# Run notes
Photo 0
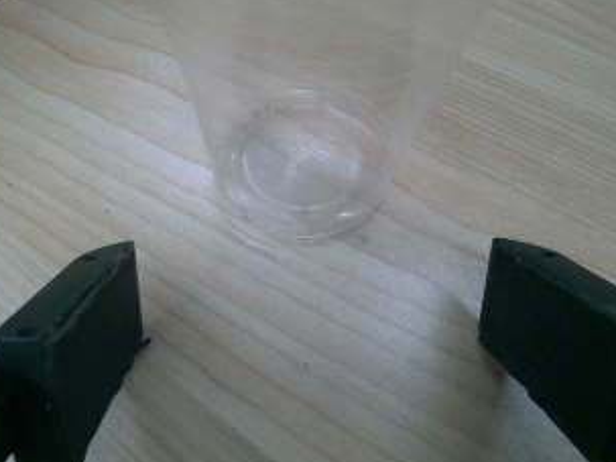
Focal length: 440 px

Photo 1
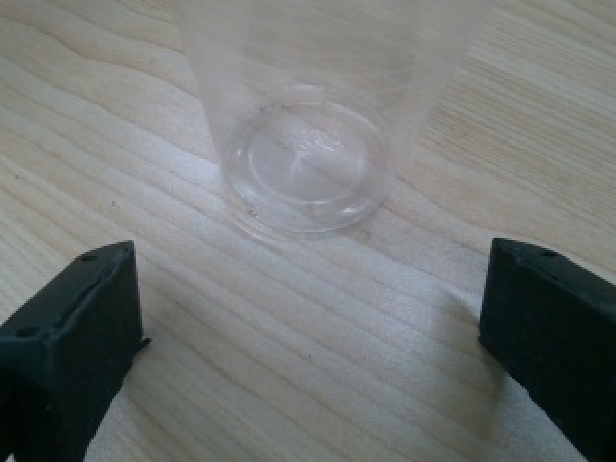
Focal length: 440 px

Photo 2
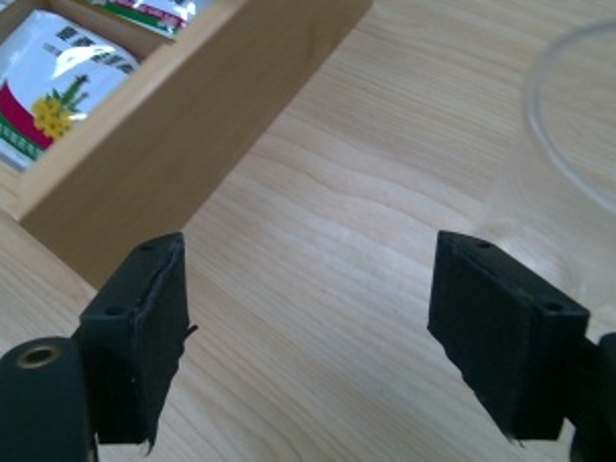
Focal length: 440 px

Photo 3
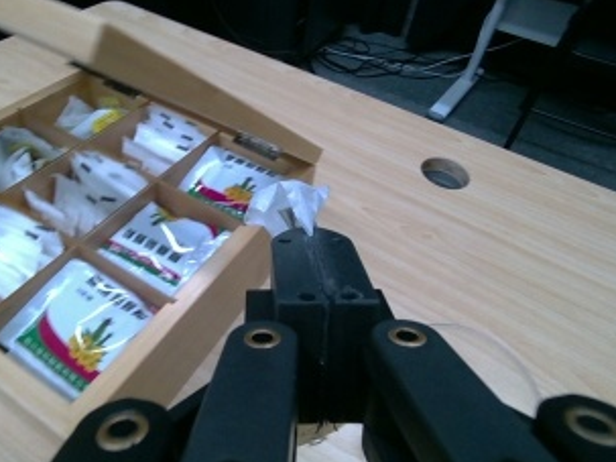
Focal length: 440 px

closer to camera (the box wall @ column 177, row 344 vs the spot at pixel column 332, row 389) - The spot at pixel column 332, row 389.
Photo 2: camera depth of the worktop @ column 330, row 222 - 8 in.
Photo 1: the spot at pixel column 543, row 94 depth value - 6 in.
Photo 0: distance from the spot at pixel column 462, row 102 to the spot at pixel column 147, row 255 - 4 in.
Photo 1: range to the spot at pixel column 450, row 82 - 6 in.
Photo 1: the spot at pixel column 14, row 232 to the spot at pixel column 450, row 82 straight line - 5 in.
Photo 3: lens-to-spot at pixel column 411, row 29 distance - 82 in.
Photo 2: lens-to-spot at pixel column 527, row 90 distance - 9 in.
